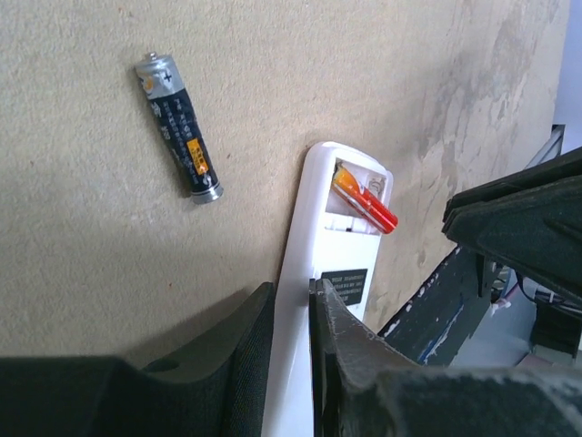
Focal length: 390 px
[request] Guess how far pixel (566, 76) is from the lens. (Unit: inches)
[reply] 22.3
[request] What's the distance from my viewpoint to the dark battery seen at (178, 127), in inches?
[reply] 4.3
[request] What's the depth of pixel (311, 291) in this frame, in inches?
[reply] 5.6
[request] In the actual world, pixel (448, 148) is how far from the dark battery seen at (178, 127), in inches?
[reply] 8.8
[request] Give the depth of pixel (81, 187) relative to the camera. (Unit: inches)
[reply] 4.0
